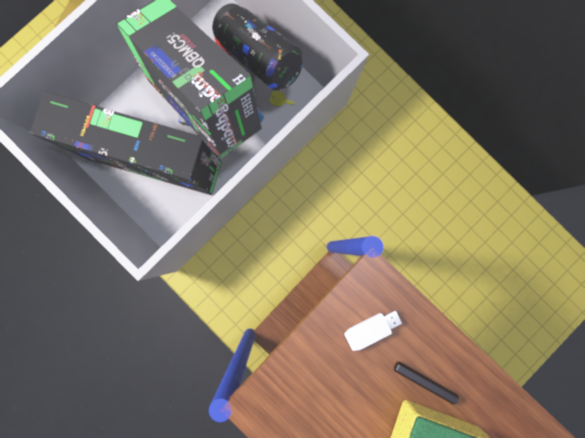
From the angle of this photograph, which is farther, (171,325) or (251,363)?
(171,325)

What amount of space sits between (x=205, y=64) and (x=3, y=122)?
11.74 inches

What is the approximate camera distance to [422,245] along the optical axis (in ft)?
2.130

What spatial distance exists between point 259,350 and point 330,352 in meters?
0.315

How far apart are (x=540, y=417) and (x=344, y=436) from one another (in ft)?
0.574

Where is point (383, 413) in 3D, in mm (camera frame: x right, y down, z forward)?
(80, 171, 342)

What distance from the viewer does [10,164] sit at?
56.71 inches

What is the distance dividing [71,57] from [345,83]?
0.372m

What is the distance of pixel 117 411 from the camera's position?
1386mm

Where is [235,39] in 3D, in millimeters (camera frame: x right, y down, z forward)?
(-76, -240, 521)

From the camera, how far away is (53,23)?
0.663m

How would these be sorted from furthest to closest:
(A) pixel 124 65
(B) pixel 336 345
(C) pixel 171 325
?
1. (C) pixel 171 325
2. (A) pixel 124 65
3. (B) pixel 336 345

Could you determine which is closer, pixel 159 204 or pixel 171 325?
pixel 159 204

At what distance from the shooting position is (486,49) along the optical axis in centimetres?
95.4

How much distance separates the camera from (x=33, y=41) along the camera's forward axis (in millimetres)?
660

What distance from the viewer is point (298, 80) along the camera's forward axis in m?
0.660

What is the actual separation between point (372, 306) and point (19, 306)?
1512 mm

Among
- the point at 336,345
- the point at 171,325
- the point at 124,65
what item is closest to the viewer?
the point at 336,345

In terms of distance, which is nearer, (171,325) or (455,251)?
(455,251)

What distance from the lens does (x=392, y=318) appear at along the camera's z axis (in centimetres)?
34.1

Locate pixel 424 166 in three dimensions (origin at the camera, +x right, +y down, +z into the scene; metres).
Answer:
(0.223, -0.089, 0.659)

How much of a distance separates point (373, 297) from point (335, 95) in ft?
0.973

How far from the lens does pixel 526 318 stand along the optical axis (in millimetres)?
644
